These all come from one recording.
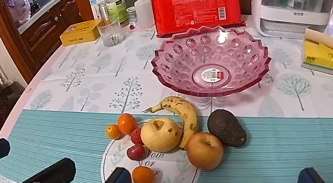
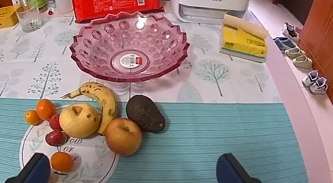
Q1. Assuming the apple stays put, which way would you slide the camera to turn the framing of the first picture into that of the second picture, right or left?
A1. Right

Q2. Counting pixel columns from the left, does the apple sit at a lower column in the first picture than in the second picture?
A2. No

